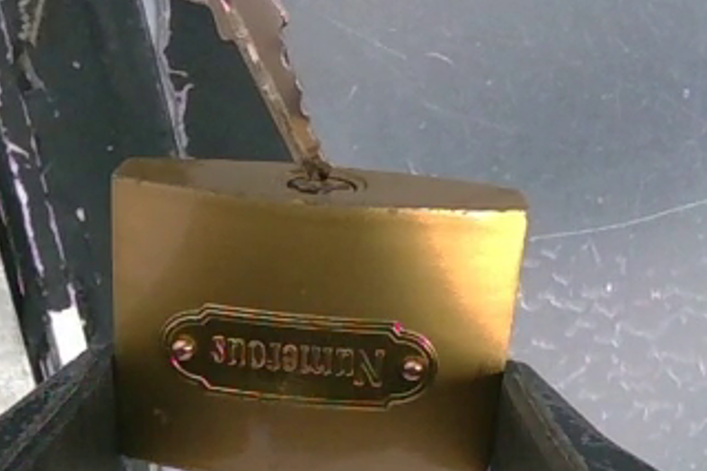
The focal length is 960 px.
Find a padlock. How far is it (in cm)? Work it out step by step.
Pixel: (310, 292)
Edges: (116, 311), (508, 341)
Span in the image = sqrt((508 - 116)**2 + (341 - 311)**2) = 393 px
Actual span ~ 5.5 cm
Depth = focal length * actual span / span in the image = 960 * 5.5 / 393 = 13.4 cm
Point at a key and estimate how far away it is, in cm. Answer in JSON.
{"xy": [246, 7], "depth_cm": 12.3}
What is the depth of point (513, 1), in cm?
45.4
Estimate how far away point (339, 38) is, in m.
0.400
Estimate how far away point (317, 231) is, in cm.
12.6
